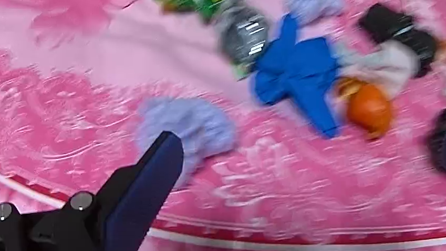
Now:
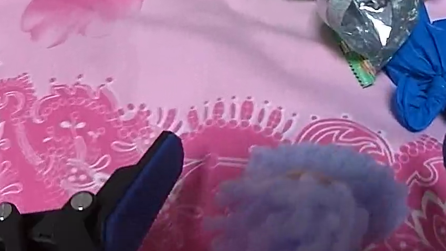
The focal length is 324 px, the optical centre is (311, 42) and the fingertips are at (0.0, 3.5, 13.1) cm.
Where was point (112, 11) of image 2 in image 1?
[89, 29]
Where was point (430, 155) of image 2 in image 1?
[269, 119]
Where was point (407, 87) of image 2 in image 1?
[259, 79]
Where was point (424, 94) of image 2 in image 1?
[269, 83]
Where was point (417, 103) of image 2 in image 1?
[264, 88]
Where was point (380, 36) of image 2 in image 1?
[248, 49]
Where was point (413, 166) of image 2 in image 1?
[255, 123]
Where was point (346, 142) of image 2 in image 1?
[217, 106]
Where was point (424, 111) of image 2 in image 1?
[267, 93]
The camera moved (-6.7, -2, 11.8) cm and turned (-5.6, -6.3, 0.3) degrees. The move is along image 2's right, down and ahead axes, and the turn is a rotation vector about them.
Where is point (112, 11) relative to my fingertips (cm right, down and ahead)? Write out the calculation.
Match in image 1: (89, 29)
Lens distortion: too large to triangulate
Depth ≈ 20.9 cm
Right of the camera ≈ -15.0 cm
Down from the camera ≈ -2.3 cm
Offset = (right, down, depth) - fingertips = (-15.0, -2.3, 20.9) - (0.0, 3.5, 13.1) = (-15.0, -5.8, 7.8) cm
Between the fingers? no
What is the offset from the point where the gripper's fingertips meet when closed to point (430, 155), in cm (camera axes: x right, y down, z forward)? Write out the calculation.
Match in image 1: (269, 119)
Lens distortion: too large to triangulate
Depth ≈ 15.2 cm
Right of the camera ≈ 6.1 cm
Down from the camera ≈ 5.9 cm
Offset = (right, down, depth) - fingertips = (6.1, 5.9, 15.2) - (0.0, 3.5, 13.1) = (6.1, 2.4, 2.1) cm
Between the fingers? no
